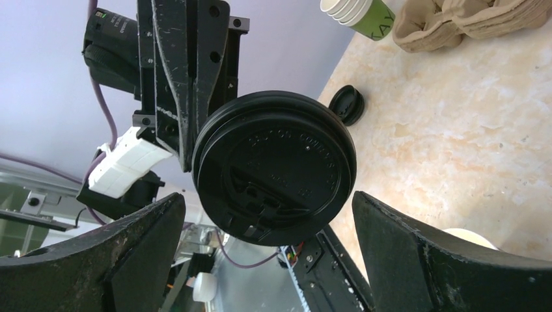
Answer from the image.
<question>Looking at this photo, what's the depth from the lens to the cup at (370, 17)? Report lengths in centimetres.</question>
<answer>approximately 58.3 cm</answer>
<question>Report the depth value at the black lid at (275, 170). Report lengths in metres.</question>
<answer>approximately 0.139 m</answer>
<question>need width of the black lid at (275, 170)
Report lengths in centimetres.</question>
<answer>approximately 8.0 cm</answer>
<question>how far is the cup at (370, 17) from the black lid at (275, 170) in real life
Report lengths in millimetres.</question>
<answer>approximately 570 mm</answer>
